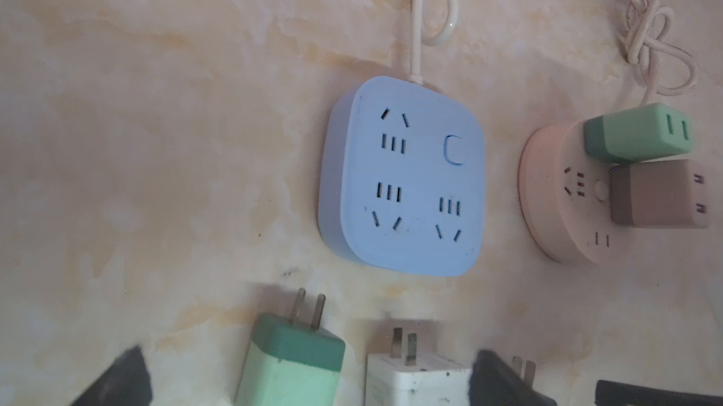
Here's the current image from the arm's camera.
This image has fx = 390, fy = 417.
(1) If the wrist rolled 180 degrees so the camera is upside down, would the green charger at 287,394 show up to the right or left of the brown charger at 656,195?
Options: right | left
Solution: right
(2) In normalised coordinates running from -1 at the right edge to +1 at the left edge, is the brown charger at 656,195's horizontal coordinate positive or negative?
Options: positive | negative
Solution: negative
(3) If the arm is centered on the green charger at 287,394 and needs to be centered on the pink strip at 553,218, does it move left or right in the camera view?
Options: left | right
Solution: right
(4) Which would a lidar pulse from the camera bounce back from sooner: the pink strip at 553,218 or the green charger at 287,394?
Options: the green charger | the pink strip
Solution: the green charger
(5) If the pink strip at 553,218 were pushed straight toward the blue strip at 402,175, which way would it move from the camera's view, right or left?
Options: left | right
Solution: left
